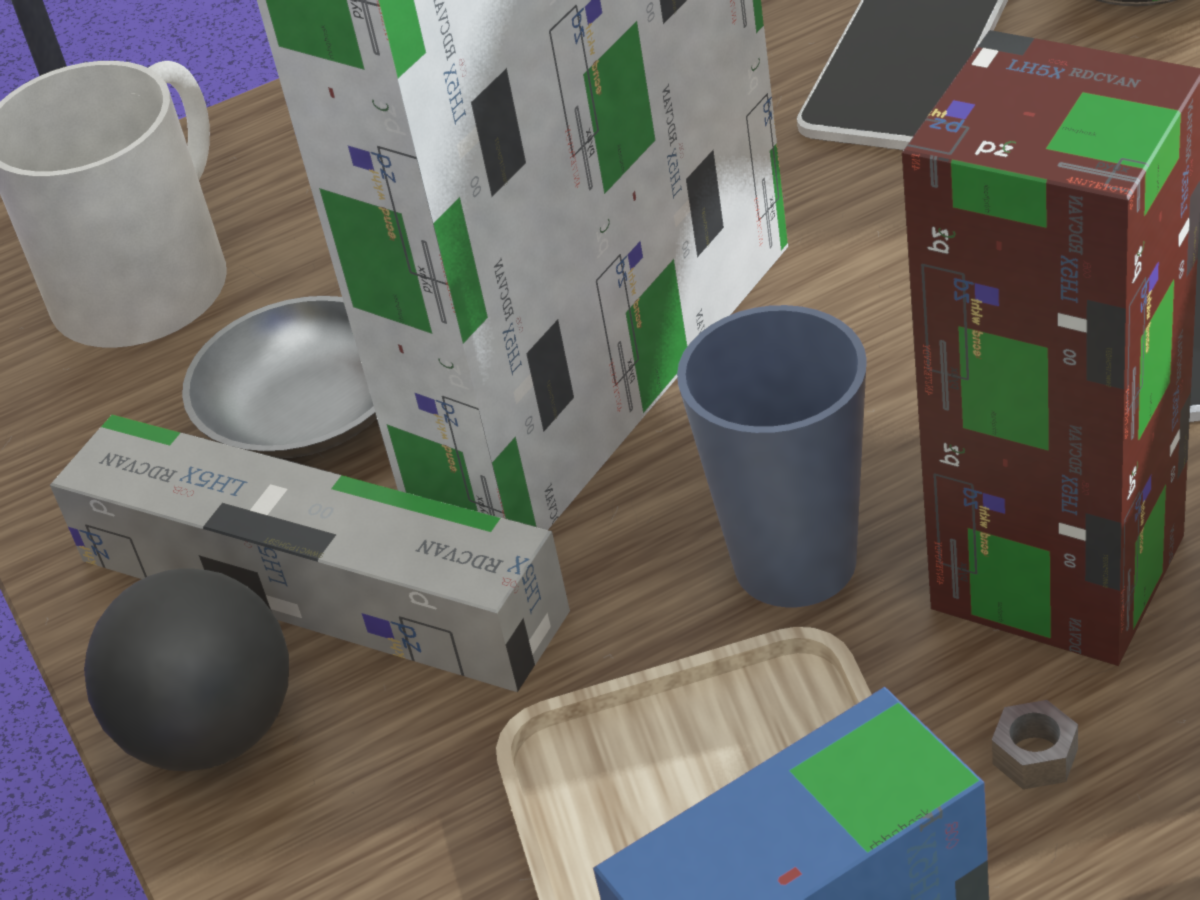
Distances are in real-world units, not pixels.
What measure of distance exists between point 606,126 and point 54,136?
30.9 cm

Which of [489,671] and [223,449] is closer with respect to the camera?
[489,671]

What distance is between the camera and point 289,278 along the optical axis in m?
1.03

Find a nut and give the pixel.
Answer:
(1035,726)

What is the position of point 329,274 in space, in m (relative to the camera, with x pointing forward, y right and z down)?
(1.031, -0.123, -0.080)

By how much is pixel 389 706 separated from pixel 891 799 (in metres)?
0.30

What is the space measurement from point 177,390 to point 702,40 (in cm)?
28.1

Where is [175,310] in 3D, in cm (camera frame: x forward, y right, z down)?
(101.1, -18.9, -6.2)

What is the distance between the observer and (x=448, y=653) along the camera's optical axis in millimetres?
838

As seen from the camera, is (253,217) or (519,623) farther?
(253,217)

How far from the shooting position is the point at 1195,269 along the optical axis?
0.75 metres

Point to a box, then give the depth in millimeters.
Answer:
(1054,335), 712 millimeters

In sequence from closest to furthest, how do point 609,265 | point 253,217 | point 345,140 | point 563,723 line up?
point 345,140
point 563,723
point 609,265
point 253,217

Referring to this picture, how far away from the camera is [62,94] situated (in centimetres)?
101.4

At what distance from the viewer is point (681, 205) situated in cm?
90.6

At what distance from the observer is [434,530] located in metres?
0.84

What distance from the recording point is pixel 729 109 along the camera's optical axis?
0.92m

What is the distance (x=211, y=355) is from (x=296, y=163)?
16.1cm

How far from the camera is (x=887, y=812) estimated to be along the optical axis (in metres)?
0.57
